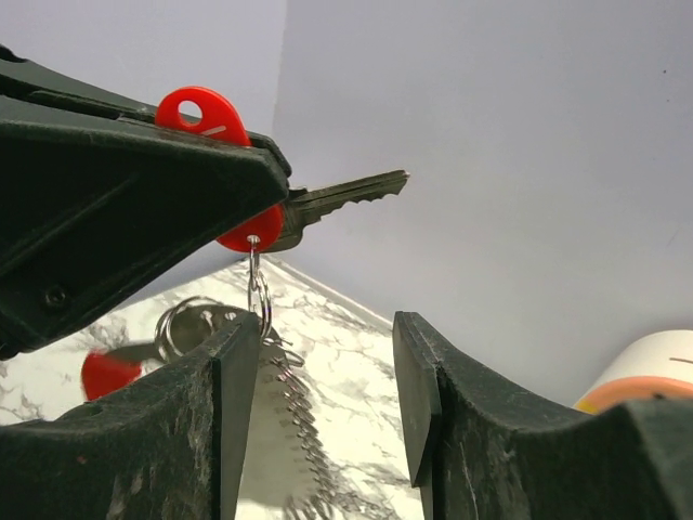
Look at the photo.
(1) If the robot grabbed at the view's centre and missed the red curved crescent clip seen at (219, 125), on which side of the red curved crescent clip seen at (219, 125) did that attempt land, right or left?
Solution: right
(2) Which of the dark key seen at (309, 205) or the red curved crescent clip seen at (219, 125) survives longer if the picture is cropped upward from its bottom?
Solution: the red curved crescent clip
